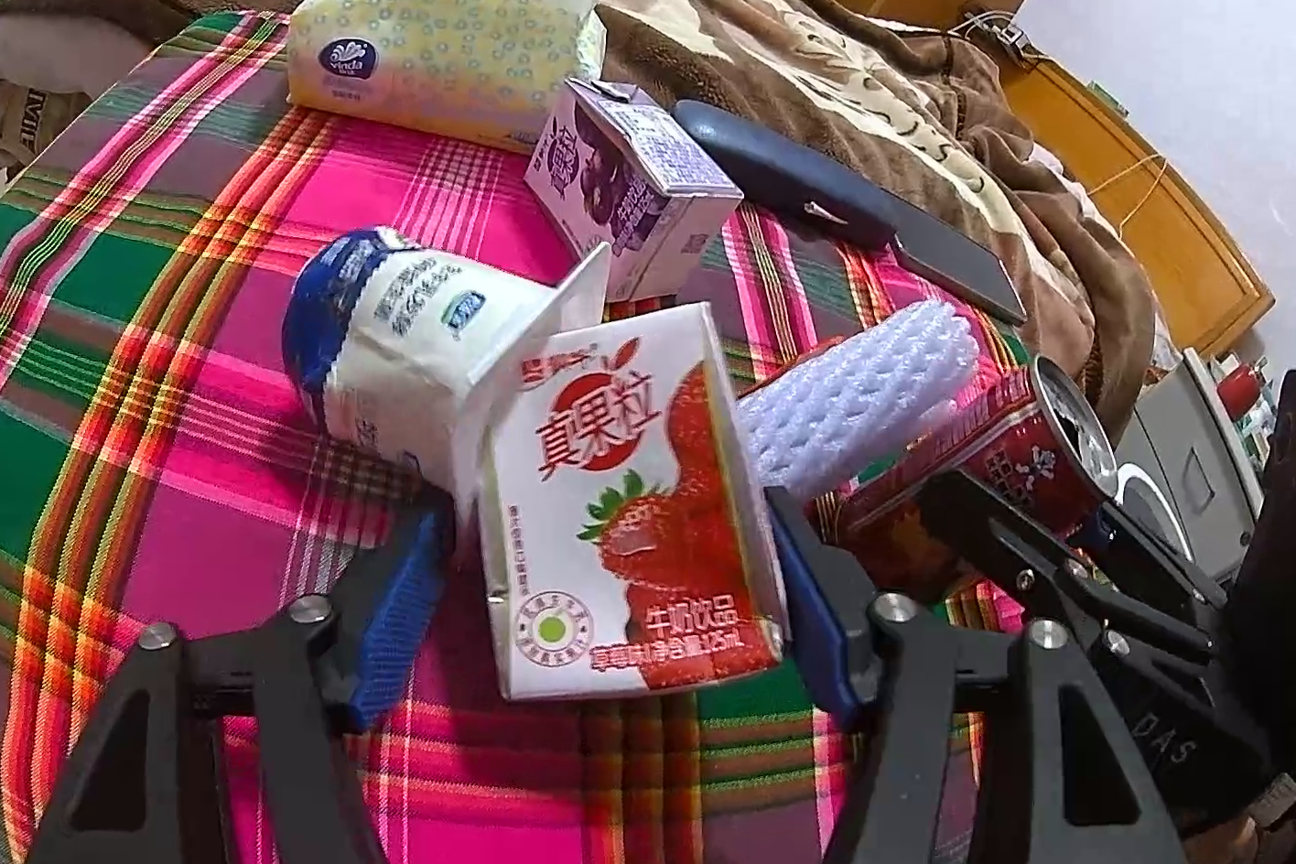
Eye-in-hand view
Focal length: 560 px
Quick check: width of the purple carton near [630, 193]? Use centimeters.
The purple carton near [630, 193]: about 7.5cm.
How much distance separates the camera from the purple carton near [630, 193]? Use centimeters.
16.6cm or so.
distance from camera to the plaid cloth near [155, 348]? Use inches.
Approximately 4.6in.
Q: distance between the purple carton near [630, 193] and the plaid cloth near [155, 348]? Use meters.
About 0.147m apart.
